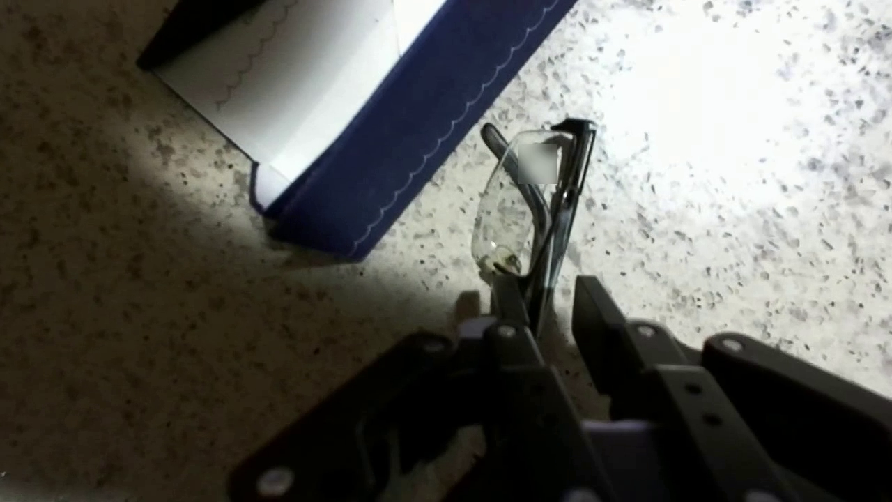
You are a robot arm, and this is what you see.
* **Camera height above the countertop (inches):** 8.1
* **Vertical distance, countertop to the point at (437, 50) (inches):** 2.0
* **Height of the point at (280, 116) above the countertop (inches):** 0.0
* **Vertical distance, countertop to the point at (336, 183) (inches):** 1.9
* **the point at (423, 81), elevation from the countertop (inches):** 1.9
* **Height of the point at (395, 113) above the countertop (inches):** 1.9
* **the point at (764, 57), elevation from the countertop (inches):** 0.0
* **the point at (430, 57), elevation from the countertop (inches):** 2.0
